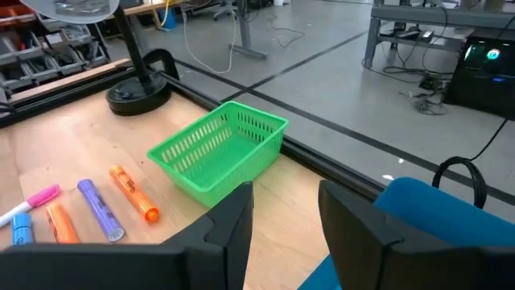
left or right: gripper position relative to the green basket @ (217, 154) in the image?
right
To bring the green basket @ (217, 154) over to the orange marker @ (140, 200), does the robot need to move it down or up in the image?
down
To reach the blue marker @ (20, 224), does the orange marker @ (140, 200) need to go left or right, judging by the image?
left
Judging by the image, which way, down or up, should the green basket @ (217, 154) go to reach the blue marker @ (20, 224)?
down
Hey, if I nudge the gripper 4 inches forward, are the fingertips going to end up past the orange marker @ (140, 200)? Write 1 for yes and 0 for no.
0
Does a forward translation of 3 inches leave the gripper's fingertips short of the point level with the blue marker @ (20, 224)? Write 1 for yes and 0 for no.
1
